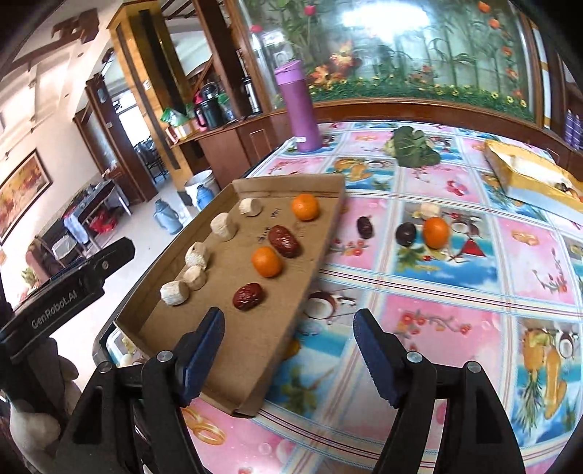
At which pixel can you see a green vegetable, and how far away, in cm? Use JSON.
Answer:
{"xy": [415, 146], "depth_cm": 32.7}

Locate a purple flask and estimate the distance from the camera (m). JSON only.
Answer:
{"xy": [299, 105], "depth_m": 0.418}

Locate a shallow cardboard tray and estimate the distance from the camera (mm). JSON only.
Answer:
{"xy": [255, 339], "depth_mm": 191}

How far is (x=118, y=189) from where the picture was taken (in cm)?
285.0

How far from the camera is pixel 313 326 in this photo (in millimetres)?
191

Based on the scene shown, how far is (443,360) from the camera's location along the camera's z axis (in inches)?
5.15

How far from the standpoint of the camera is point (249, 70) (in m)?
1.10

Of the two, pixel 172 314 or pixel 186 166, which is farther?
pixel 186 166

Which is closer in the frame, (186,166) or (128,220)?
(186,166)

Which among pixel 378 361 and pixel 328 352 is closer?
pixel 378 361

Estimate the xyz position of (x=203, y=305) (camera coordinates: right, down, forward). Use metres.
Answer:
(-0.096, 0.061, 0.237)

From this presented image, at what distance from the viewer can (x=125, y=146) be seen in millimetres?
2573

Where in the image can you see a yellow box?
(528,178)

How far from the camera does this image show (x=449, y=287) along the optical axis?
0.17m

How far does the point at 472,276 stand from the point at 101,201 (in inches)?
157.46

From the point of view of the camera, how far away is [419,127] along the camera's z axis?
1.416 ft

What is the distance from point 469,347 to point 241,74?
6.076ft

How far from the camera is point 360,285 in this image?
8.16 inches

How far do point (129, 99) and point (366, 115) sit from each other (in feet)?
17.04

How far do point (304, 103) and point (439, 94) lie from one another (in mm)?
1027

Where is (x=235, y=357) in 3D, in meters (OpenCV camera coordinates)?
(-0.048, 0.096, 0.182)

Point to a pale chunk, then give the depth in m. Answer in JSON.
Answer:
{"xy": [430, 209], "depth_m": 0.221}
